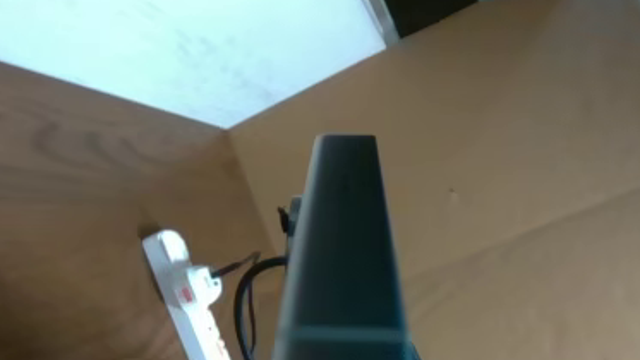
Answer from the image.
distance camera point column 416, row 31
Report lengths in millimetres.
1044mm.

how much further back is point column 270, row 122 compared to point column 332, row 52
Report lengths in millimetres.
151mm.

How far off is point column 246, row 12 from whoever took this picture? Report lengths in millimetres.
722mm.

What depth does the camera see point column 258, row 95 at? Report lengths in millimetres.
1029mm.

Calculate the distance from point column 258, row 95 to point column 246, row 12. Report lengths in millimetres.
313mm.

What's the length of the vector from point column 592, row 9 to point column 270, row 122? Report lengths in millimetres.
608mm.

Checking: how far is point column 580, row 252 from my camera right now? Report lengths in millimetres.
936mm.

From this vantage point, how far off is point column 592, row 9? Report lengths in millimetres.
939mm.

